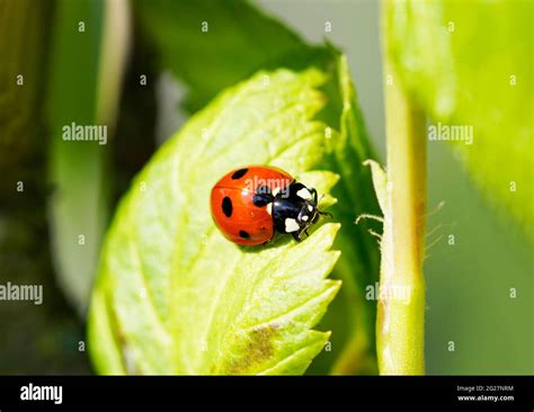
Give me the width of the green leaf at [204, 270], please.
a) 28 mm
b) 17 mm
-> b)
